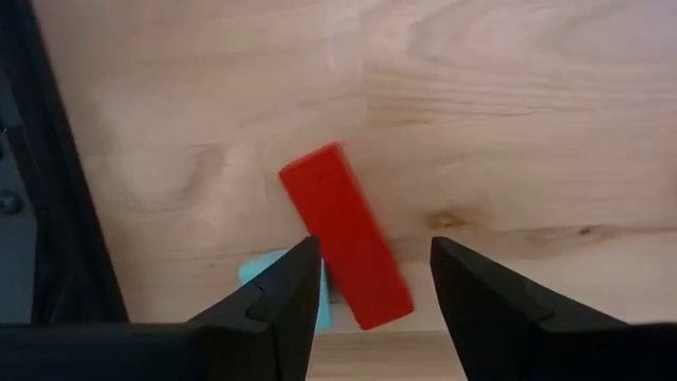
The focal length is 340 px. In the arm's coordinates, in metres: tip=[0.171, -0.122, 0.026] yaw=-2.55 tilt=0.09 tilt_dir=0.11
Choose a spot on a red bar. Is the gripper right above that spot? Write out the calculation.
Red bar: pixel (344, 235)
Going straight down, the gripper lands at: (372, 222)
Error right in the picture: about -0.011 m
Error up in the picture: about -0.006 m
Picture right, in the arm's axes = (cos(yaw), sin(yaw)) = (cos(-2.55), sin(-2.55)) = (-0.830, -0.558)
Picture up, in the arm's axes = (-sin(yaw), cos(yaw)) = (0.558, -0.830)
Move = error right * picture right + error up * picture up = -0.011 * (-0.830, -0.558) + (-0.006) * (0.558, -0.830) = (0.006, 0.011) m
New position = tip + move = (0.171, -0.122) + (0.006, 0.011) = (0.177, -0.111) m
Length of the move = sqrt(0.006^2 + 0.011^2) = 0.013 m
Lined up (within 0.02 m)? 0.013 < 0.02, so yes
